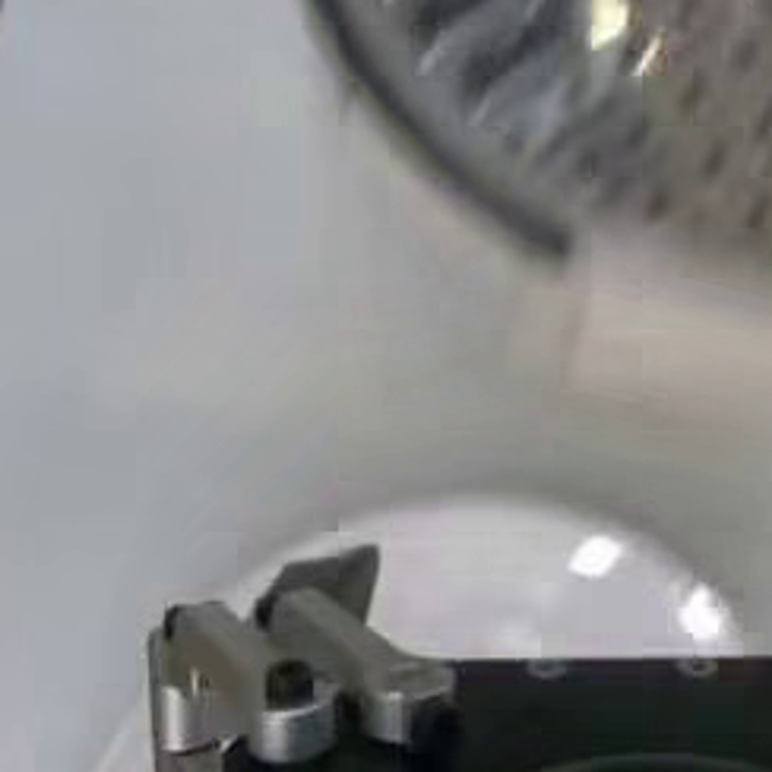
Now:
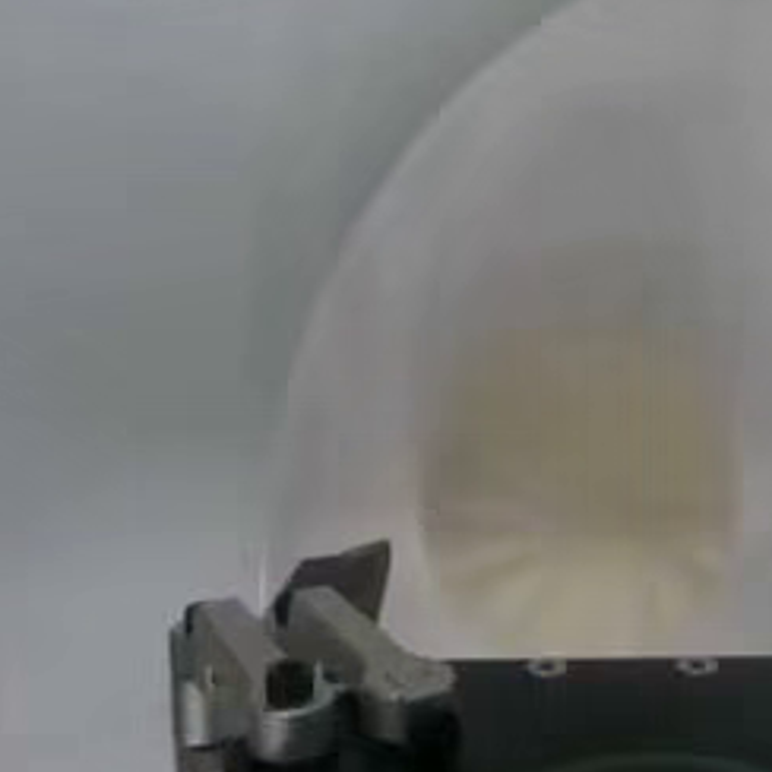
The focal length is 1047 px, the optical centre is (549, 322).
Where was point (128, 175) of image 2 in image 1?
[35, 613]
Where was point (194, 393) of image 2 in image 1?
[55, 747]
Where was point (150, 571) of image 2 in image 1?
out of view
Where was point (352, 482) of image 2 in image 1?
out of view
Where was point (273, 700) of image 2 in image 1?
on the gripper
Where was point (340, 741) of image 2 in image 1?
on the gripper
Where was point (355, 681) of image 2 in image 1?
on the gripper
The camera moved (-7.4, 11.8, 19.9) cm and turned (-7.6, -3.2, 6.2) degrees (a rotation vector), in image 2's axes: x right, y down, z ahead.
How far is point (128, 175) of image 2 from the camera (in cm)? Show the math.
Same point in image 1: (35, 613)
Lens distortion: small
Corrected for the turn = (35, 613) rotated by (7.6, 3.2, -6.2) degrees = (145, 510)
Parallax in y = 510 - 175 = 335 px
Pixels from centre = 510 - 322 = 188 px
Depth = (focal length * move down - pixels from centre * move ahead) / parallax = (1047 * 11.8 - 188 * 19.9) / 335 = (12354.6 - 3741.2) / 335 = 8613.4 / 335 = 25.7 cm
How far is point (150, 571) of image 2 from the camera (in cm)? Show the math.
Same point in image 1: out of view, so can't triangulate
Depth by eye ~ 25.6 cm
